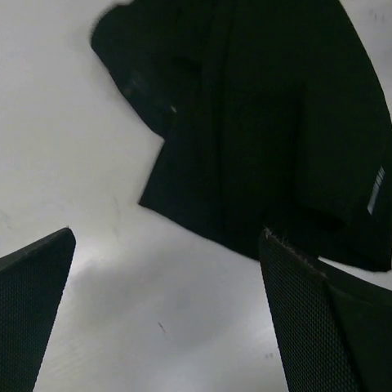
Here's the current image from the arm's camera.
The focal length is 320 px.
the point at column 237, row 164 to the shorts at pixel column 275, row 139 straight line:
0.06 meters
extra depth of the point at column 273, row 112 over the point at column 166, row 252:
0.06 meters
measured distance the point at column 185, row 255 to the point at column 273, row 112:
0.20 meters
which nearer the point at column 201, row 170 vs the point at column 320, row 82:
The point at column 201, row 170
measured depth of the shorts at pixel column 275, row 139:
0.38 meters
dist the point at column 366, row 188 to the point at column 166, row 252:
0.25 meters
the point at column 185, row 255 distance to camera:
0.34 meters
